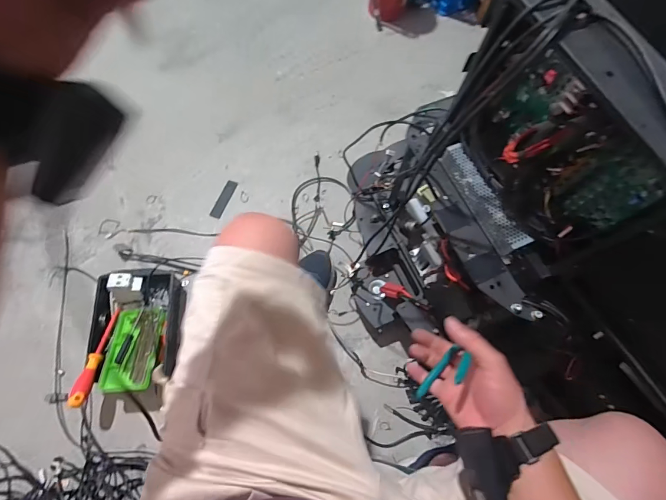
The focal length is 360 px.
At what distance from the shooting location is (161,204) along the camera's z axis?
100.1 cm

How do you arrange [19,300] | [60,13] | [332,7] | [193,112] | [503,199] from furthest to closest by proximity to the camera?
[332,7]
[193,112]
[19,300]
[503,199]
[60,13]

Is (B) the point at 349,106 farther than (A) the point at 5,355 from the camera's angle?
Yes

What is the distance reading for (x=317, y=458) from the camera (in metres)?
0.373

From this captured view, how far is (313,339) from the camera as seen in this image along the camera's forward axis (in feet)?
1.430

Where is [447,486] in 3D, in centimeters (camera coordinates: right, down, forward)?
(13.4, 27.7, 42.1)

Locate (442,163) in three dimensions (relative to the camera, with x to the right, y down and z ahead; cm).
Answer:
(17.7, -13.9, 57.8)

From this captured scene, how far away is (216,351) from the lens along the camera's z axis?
378 mm

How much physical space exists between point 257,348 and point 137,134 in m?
0.945

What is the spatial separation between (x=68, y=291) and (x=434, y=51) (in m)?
1.300

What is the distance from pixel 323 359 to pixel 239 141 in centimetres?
85.5

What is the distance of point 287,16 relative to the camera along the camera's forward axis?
131.3 cm

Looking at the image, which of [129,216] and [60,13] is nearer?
[60,13]

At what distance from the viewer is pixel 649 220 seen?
33.3 centimetres

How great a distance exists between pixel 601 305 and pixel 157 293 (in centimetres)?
86.9

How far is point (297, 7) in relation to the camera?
52.34 inches

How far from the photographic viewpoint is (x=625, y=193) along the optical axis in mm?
400

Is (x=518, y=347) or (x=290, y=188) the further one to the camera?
(x=290, y=188)

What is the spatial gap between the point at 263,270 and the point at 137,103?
1.009 meters

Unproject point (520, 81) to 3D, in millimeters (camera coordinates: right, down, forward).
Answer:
(246, -222, 471)

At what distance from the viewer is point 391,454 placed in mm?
797

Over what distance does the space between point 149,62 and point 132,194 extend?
0.522 meters

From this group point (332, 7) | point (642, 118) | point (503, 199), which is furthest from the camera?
point (332, 7)
